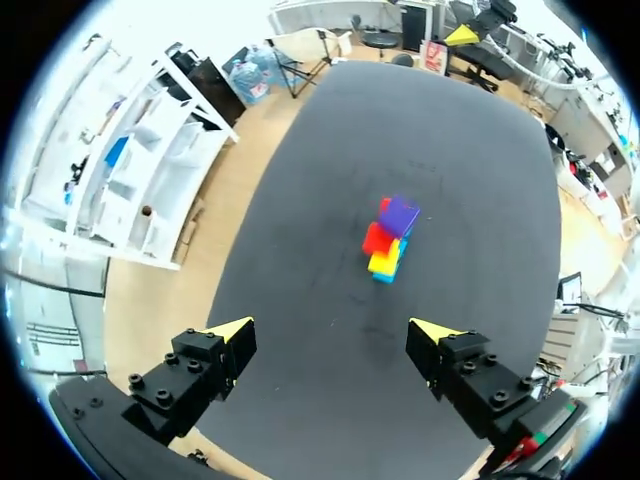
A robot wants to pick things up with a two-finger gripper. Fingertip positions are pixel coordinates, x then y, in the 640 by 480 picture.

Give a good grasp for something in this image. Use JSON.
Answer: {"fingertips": [[362, 227], [410, 247]]}

